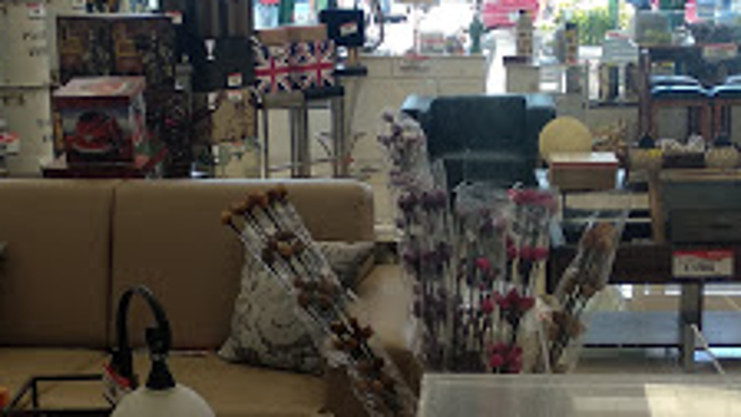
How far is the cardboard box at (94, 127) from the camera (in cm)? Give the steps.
Opposite edges: (54, 122), (147, 122)
True span ≈ 30.1 cm
Span in pixels = 147 - 54 = 93 px
Focal length ≈ 1320 px
Distance from the camera = focal length * true span / span in pixels = 1320 * 30.1 / 93 = 427.2 cm
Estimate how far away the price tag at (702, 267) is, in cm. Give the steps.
Opposite edges: (670, 266), (735, 265)
True span ≈ 23.1 cm
Span in pixels = sqrt((735 - 670)^2 + (266 - 265)^2) = 65 px
Distance from the camera = focal length * true span / span in pixels = 1320 * 23.1 / 65 = 469.1 cm
